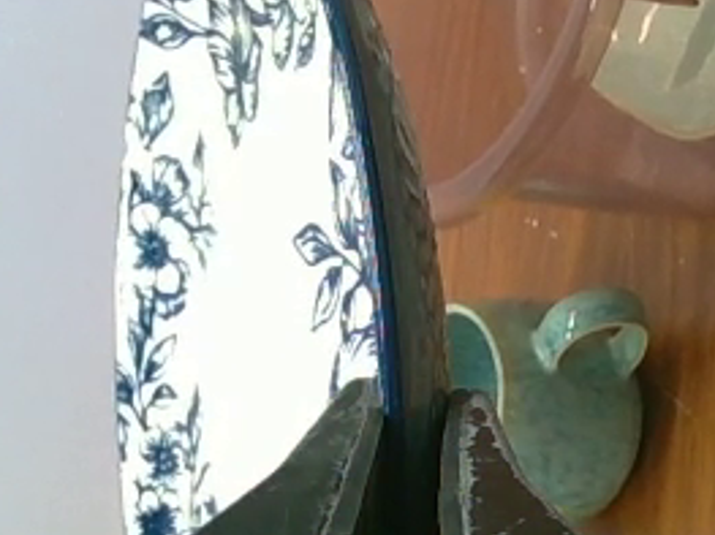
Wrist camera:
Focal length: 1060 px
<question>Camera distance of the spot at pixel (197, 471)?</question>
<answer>28.2 centimeters.</answer>
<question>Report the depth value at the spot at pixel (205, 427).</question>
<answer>27.9 centimeters.</answer>
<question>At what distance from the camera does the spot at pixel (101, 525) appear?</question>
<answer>74.7 centimeters.</answer>
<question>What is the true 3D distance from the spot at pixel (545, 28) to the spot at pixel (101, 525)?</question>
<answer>44.6 centimeters.</answer>
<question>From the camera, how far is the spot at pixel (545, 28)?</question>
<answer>58.4 centimeters.</answer>
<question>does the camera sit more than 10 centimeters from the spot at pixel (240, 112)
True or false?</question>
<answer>True.</answer>
